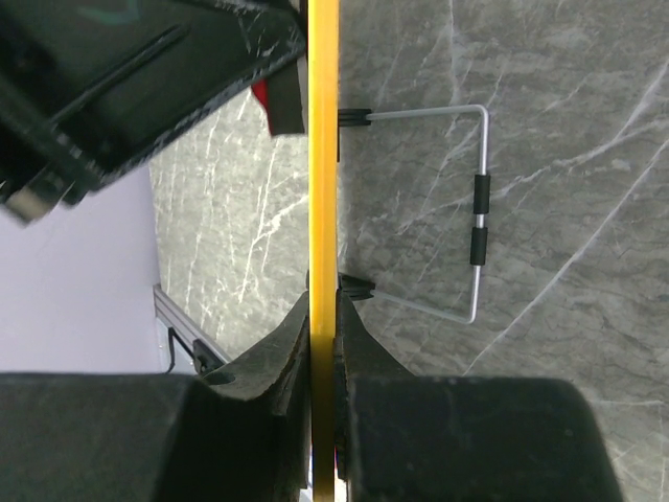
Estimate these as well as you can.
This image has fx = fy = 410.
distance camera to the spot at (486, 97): 26.3 cm.
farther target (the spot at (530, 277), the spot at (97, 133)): The spot at (530, 277).
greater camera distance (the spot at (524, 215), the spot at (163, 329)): The spot at (163, 329).
